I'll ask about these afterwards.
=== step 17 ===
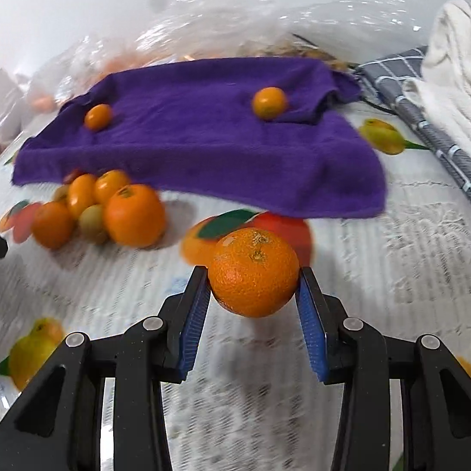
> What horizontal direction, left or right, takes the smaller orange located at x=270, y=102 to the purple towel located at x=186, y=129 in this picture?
left
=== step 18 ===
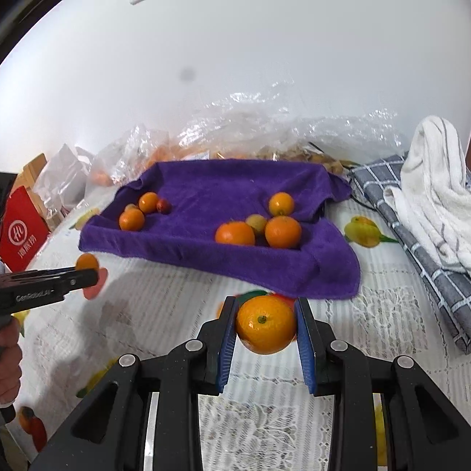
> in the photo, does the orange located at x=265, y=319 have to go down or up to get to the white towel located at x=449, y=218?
up
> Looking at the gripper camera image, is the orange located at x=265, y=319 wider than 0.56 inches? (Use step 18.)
yep
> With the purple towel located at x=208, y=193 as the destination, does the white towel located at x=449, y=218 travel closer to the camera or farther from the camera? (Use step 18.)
farther
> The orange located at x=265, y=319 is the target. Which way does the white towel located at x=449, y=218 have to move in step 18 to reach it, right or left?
left
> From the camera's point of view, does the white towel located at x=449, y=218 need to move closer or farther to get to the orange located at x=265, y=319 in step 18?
closer
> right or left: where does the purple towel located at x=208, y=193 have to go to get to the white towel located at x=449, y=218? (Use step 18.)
right
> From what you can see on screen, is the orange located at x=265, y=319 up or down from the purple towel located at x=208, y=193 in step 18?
down
